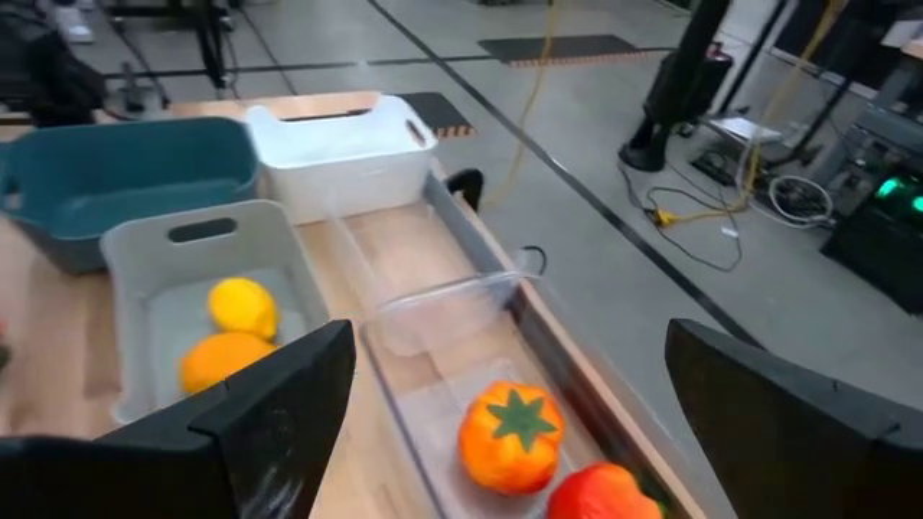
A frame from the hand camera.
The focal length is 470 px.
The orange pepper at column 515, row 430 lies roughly 236 millimetres from the fingertips.
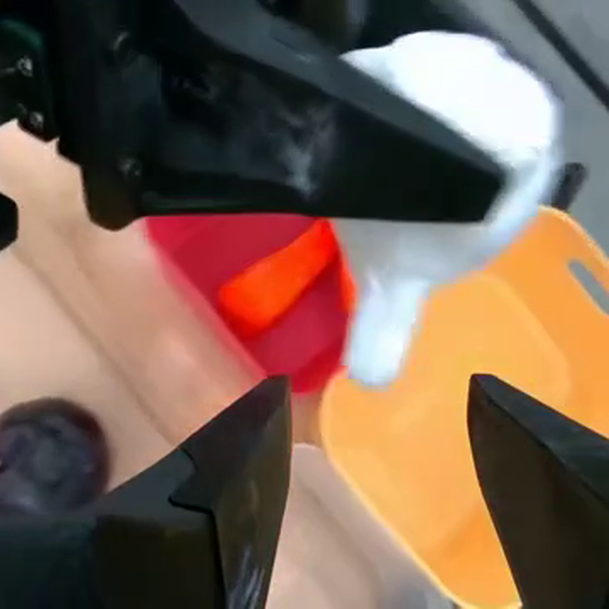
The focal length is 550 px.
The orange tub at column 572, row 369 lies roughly 308 millimetres from the fingertips.
